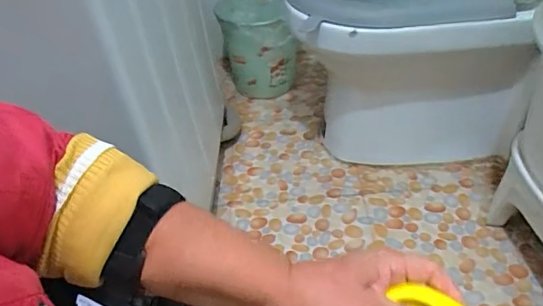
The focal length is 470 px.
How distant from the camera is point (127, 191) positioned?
34.2 cm

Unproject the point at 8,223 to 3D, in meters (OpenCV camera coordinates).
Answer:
(-0.162, 0.044, 0.288)

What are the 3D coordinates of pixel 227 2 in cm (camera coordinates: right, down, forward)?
(-12.1, -40.9, 128.2)

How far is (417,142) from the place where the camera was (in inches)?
42.41

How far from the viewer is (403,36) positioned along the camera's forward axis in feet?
2.726

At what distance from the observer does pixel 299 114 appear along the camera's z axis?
1.267 m

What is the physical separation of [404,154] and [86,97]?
2.500ft

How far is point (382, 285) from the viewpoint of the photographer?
0.332 metres

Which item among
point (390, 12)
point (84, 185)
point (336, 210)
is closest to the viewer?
point (84, 185)

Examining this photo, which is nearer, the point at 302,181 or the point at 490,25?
the point at 490,25

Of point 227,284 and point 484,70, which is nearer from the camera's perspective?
point 227,284

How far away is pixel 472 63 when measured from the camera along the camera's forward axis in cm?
86.3

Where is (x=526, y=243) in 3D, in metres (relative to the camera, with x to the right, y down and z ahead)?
(0.504, 0.180, 0.915)

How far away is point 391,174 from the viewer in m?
1.073

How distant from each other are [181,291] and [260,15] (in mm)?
1076

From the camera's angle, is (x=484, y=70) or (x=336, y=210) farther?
(x=336, y=210)

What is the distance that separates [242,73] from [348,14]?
456 millimetres

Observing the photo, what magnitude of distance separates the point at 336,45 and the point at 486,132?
0.414 meters

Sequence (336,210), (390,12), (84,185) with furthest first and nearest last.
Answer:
1. (336,210)
2. (390,12)
3. (84,185)

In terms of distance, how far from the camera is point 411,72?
891mm

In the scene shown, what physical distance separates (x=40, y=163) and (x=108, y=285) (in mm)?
114

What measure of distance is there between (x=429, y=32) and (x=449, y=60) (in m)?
0.070

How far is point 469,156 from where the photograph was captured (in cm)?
108.5
